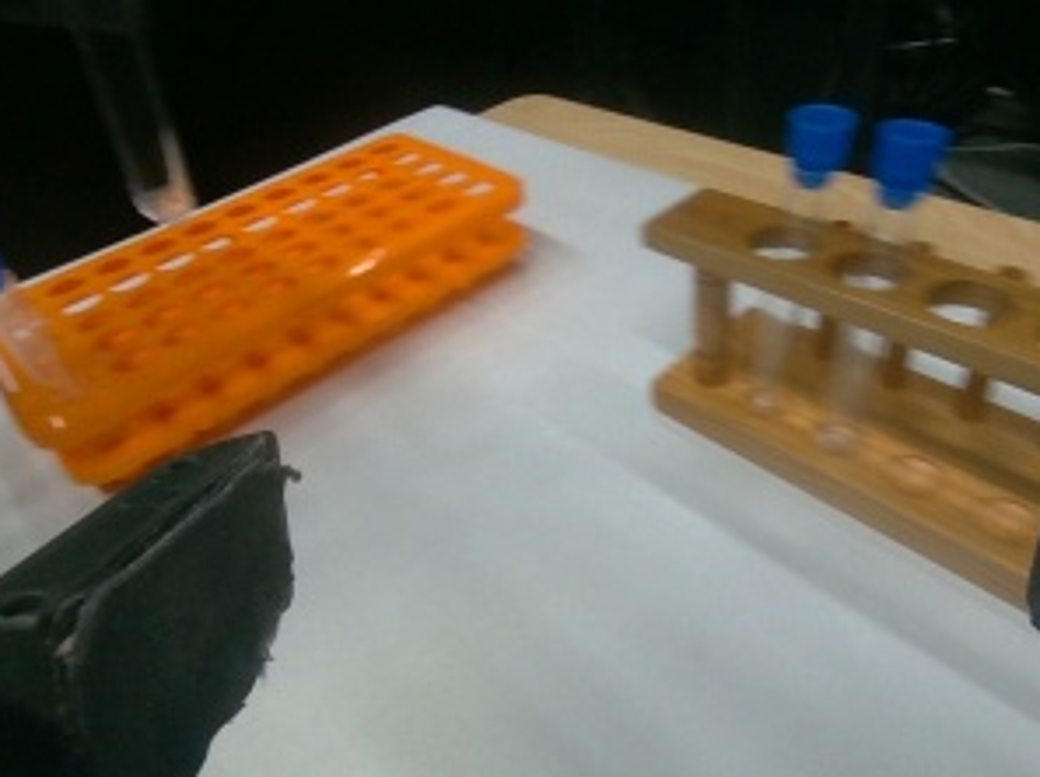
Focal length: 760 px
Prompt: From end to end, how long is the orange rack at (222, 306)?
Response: 24 cm

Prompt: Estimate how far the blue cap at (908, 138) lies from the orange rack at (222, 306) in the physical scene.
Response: 27 cm

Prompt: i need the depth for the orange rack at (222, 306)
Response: 33 cm

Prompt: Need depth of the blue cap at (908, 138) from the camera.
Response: 20 cm

